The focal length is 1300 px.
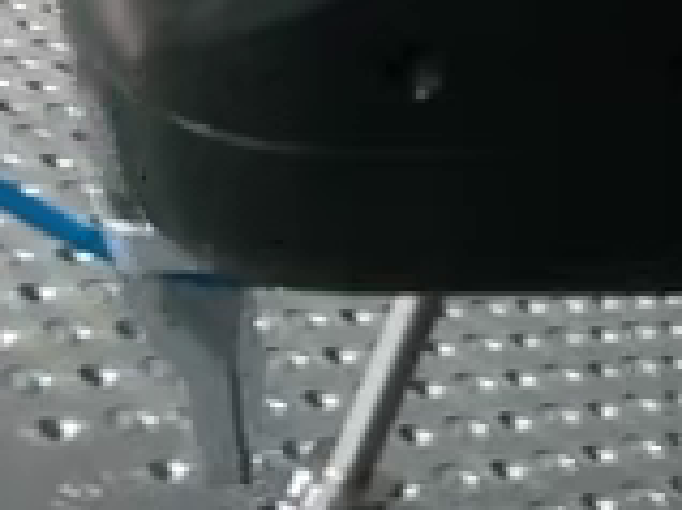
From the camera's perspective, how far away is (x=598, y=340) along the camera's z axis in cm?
32.5

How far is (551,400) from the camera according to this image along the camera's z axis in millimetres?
289

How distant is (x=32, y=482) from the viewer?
20.8 centimetres

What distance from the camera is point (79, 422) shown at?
0.227 m

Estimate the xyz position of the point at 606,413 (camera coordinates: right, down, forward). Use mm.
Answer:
(61, 36, 295)

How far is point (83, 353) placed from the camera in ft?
0.807

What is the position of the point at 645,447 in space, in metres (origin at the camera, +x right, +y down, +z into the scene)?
(0.068, 0.043, 0.285)

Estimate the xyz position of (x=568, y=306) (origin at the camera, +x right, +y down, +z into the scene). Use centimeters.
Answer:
(5.9, 1.3, 33.9)

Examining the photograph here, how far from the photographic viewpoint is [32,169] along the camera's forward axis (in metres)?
0.307

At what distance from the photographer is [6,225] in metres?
0.280

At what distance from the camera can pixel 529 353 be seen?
30.6 centimetres

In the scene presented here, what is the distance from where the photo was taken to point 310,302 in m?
0.292
